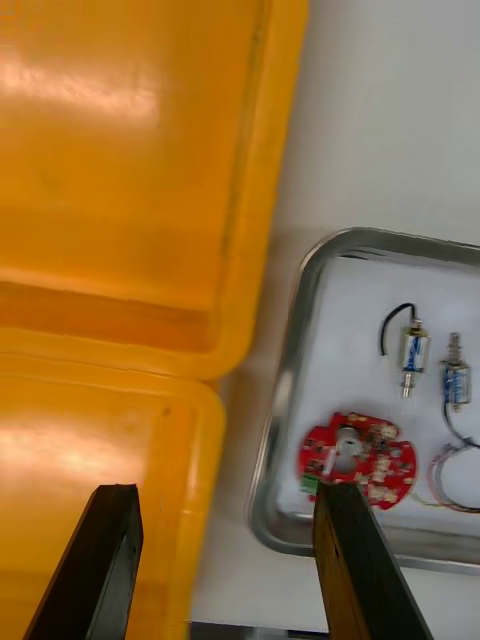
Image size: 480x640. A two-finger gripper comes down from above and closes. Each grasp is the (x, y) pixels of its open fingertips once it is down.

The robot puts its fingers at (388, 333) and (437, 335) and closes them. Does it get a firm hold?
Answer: Yes

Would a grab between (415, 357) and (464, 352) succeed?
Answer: No

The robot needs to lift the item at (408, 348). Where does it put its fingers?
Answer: [[382, 354], [434, 354]]

